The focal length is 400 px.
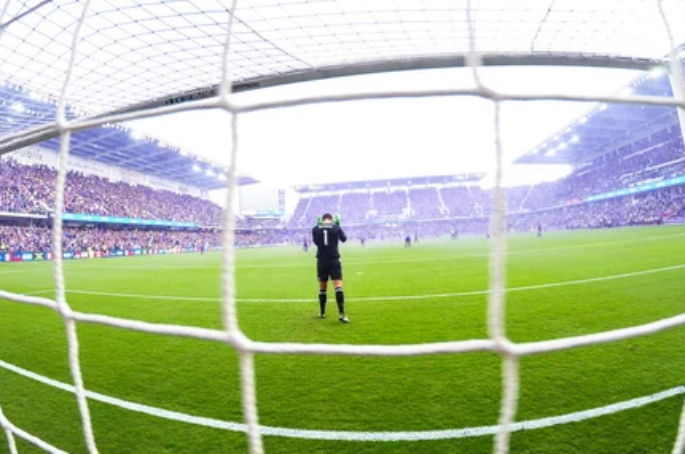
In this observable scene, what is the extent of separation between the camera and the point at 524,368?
122 inches

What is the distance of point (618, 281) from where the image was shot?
6.68 metres

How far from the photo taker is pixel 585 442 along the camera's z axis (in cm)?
215

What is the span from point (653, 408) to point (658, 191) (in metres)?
36.8

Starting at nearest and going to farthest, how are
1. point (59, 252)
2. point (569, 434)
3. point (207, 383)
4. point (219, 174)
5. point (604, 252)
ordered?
point (59, 252) → point (569, 434) → point (207, 383) → point (604, 252) → point (219, 174)

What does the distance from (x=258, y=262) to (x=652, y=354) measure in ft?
49.2

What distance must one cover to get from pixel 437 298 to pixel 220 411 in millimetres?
4458

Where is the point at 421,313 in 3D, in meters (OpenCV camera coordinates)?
(1.04, 1.14, 5.50)

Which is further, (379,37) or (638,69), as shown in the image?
(379,37)

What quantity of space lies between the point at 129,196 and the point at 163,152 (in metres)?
7.04

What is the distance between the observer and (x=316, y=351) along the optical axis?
0.85m

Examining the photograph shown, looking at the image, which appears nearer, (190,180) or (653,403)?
(653,403)

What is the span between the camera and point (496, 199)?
2.67ft

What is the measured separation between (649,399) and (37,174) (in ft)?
103

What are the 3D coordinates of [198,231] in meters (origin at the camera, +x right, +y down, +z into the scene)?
(-15.03, 0.40, 40.97)

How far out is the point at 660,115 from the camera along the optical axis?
2436 centimetres

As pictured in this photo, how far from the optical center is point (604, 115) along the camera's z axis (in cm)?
2527

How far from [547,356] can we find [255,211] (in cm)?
5673

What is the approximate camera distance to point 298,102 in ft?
3.00

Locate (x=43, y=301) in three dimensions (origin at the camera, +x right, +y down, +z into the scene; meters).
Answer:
(-0.90, 0.22, 1.18)

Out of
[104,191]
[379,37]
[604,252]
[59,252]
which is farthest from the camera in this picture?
[104,191]

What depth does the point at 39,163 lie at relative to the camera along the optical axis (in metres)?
26.2

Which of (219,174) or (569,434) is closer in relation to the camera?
(569,434)
